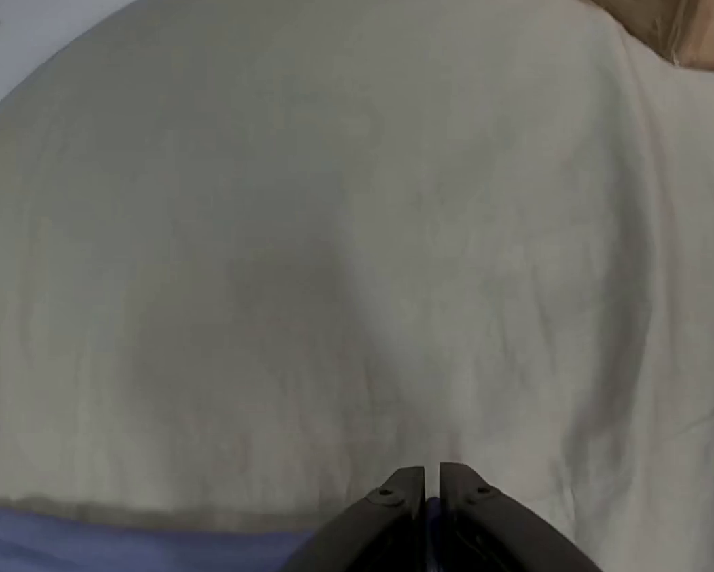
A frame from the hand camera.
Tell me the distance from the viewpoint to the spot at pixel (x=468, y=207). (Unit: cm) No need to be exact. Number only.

16

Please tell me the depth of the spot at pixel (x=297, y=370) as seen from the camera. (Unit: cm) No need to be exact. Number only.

14

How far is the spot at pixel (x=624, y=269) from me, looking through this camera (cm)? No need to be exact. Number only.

13

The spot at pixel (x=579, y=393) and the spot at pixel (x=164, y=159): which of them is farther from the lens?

spot at pixel (x=164, y=159)

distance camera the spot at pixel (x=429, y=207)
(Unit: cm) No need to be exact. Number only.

16

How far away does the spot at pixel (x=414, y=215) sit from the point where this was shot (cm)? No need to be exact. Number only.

16

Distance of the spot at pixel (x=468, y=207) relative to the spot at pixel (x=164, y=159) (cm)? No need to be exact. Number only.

19

